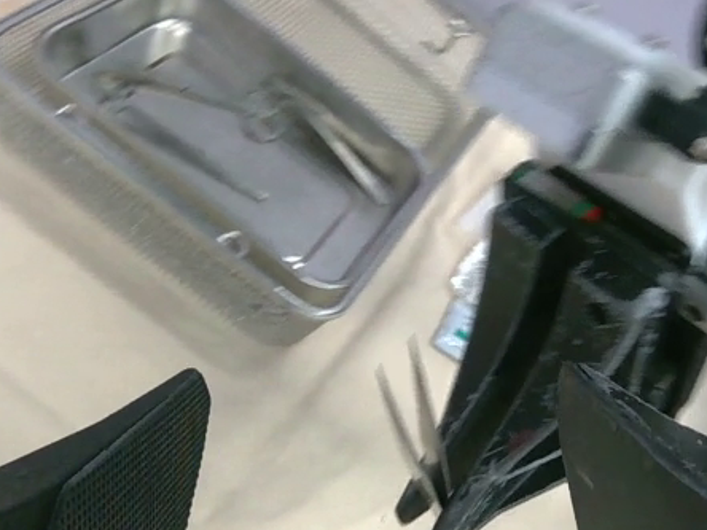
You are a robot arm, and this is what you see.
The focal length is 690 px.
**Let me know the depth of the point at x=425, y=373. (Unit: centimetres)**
47.2

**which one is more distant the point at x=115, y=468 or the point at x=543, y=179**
point at x=543, y=179

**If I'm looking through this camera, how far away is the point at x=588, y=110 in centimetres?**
14.5

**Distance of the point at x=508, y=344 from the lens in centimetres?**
21.2

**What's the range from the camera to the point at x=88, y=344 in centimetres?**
38.9

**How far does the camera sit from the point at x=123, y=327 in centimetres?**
40.3

